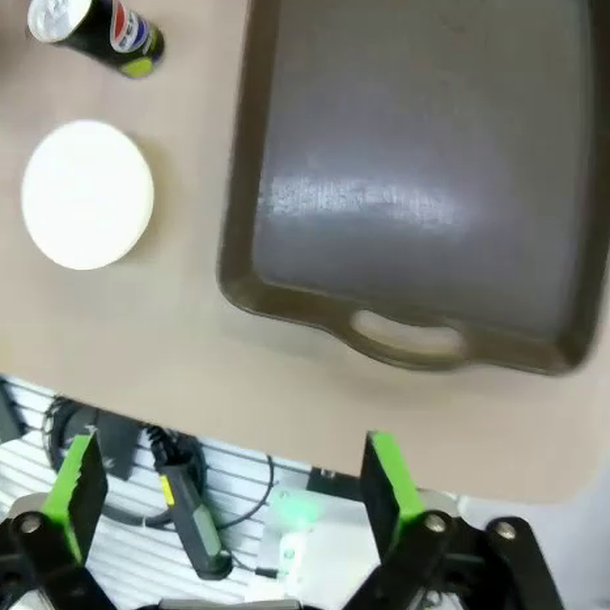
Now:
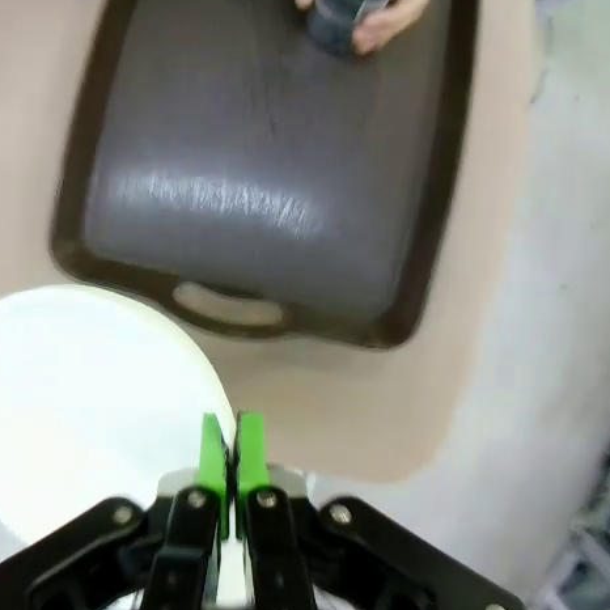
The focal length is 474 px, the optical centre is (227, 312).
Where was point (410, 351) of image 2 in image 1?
[582, 376]
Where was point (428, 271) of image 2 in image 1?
[603, 291]
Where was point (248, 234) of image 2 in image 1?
[425, 257]
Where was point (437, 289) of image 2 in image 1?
[608, 308]
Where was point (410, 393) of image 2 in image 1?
[579, 415]
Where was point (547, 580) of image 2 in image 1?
out of view
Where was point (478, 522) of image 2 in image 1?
[604, 527]
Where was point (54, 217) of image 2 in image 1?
[221, 246]
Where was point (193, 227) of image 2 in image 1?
[368, 251]
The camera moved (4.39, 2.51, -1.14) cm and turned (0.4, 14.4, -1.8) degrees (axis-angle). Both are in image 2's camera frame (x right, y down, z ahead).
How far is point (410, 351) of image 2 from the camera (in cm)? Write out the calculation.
Match in image 1: (582, 376)
Lens distortion: too large to triangulate
Estimated depth: about 36.9 cm
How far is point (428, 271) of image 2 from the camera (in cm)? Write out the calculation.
Match in image 1: (603, 291)
Lens distortion: too large to triangulate
Estimated depth: about 33.5 cm
